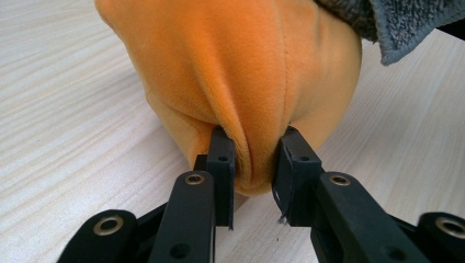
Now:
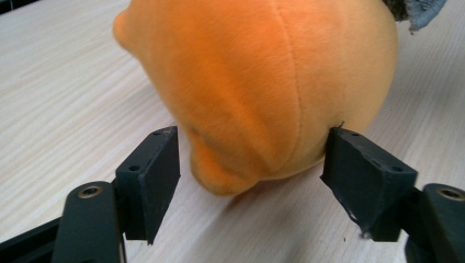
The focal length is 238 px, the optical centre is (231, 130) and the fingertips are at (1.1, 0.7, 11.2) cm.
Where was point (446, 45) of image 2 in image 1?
[392, 81]
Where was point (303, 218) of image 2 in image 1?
[247, 218]
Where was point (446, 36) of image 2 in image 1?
[394, 73]
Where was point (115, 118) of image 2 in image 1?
[78, 99]
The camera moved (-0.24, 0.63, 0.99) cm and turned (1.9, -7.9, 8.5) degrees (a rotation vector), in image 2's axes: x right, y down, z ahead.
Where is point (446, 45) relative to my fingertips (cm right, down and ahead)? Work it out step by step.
Match in image 1: (392, 81)
Lens distortion: small
Corrected for the turn = (392, 81) rotated by (-1.9, 7.9, -8.5) degrees = (433, 56)
Shift in x = 433 - 446 = -13 px
Pixels from centre = 433 - 231 = 202 px
Depth = (focal length × move right - pixels from centre × move ahead) / shift = (238 × (-0.24) - 202 × 0.99) / (-13) = (-57.12 - 199.98) / (-13) = -257.1 / (-13) = 19.8 cm
Right of the camera ≈ 18.1 cm
Down from the camera ≈ -7.2 cm
From the fingertips = (right, down, depth) - fingertips = (18.1, -7.2, 19.8) - (1.1, 0.7, 11.2) = (17.0, -7.9, 8.6) cm
Would the fingertips close on that exact spot? no
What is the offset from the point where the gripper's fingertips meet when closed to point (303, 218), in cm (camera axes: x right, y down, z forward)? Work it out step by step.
Match in image 1: (247, 218)
Lens distortion: small
Corrected for the turn = (247, 218) rotated by (-1.9, 7.9, -8.5) degrees = (295, 223)
Shift in x = 295 - 303 = -8 px, too small to triangulate
Depth ≈ 12.0 cm
Right of the camera = (x - centre x) × depth / focal length = (303 - 231) × 12.0 / 238 = 3.6 cm
Down from the camera = (y - centre y) × depth / focal length = (218 - 130) × 12.0 / 238 = 4.4 cm
From the fingertips = (right, down, depth) - fingertips = (3.6, 4.4, 12.0) - (1.1, 0.7, 11.2) = (2.5, 3.7, 0.8) cm
Would the fingertips close on that exact spot? no
